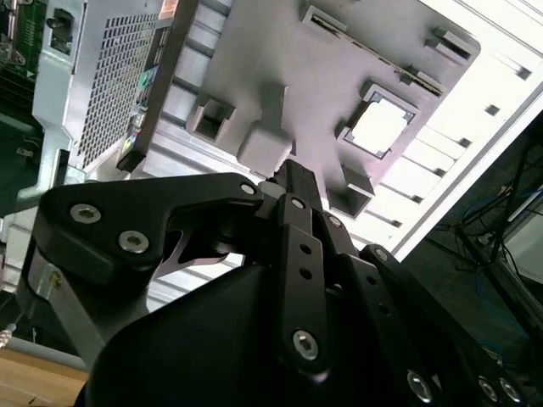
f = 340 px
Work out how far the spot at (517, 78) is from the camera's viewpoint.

Relative to the camera, the spot at (517, 78) sits at a depth of 12.6 inches.

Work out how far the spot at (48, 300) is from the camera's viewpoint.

Relative to the camera, the spot at (48, 300) sits at a depth of 3.1 inches.

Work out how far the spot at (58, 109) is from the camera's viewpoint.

Relative to the camera, the spot at (58, 109) sits at a depth of 7.1 inches.

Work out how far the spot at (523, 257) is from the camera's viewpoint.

Relative to the camera, the spot at (523, 257) sits at a depth of 52.2 inches.

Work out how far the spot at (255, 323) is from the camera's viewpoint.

Relative to the camera, the spot at (255, 323) sits at a depth of 2.9 inches.

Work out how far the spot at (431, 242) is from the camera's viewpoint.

Relative to the camera, the spot at (431, 242) sits at a depth of 50.0 inches.

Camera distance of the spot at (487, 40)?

The spot at (487, 40) has a depth from the camera of 11.9 inches.

